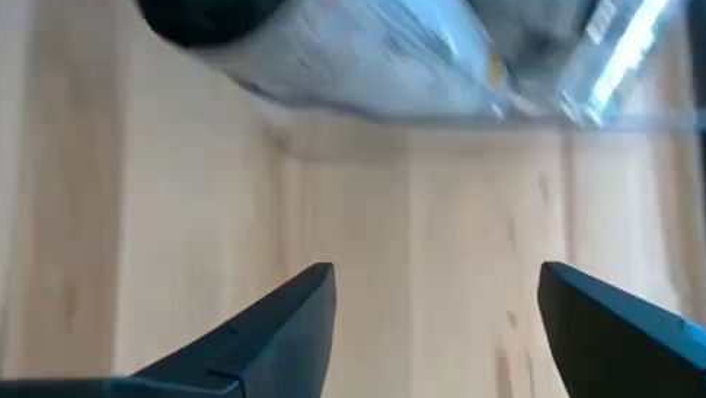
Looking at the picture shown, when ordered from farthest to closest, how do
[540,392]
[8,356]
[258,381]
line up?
[540,392] > [8,356] > [258,381]

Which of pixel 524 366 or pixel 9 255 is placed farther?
pixel 524 366

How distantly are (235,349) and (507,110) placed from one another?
0.724ft

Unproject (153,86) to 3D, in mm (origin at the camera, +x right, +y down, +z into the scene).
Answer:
(-95, -54, 235)

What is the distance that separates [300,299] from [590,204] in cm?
22.8

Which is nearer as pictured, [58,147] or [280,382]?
[280,382]

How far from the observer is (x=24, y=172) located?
22.2 centimetres

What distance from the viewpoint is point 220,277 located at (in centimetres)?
22.8

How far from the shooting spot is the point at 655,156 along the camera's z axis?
269 millimetres

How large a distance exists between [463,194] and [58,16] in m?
0.214

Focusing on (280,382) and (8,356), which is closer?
(280,382)

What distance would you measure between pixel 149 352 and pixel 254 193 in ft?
0.277

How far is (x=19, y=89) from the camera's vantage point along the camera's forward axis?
22.7 cm

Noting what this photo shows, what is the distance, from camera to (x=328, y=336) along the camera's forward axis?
95mm

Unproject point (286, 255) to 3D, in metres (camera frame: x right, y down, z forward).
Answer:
(-0.032, 0.027, 0.233)

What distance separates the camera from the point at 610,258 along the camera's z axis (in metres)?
0.256

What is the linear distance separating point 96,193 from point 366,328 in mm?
140

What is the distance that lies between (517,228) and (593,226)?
4.7 centimetres

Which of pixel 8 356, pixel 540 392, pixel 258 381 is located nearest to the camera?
pixel 258 381

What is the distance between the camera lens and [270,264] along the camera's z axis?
0.759 ft

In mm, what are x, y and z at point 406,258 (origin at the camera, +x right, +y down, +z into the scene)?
(28, 31, 241)

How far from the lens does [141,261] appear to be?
22.4cm

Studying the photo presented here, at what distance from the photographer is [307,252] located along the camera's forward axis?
0.769 feet
